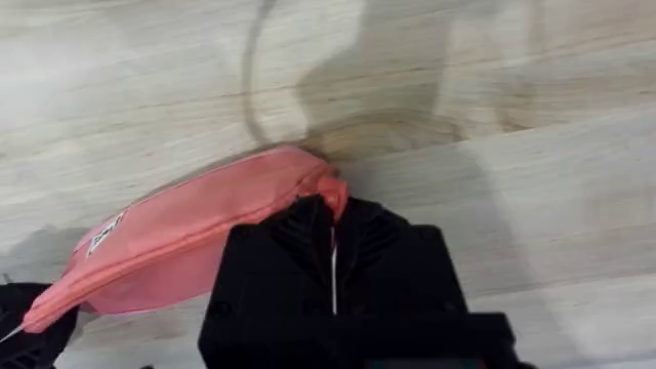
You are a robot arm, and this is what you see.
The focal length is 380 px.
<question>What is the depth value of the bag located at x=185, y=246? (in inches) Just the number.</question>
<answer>9</answer>
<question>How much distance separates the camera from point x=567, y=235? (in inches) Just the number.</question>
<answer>12</answer>
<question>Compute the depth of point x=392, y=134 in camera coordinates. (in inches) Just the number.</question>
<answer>11</answer>
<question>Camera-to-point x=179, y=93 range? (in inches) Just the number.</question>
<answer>11</answer>
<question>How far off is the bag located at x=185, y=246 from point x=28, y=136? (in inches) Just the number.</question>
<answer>7</answer>
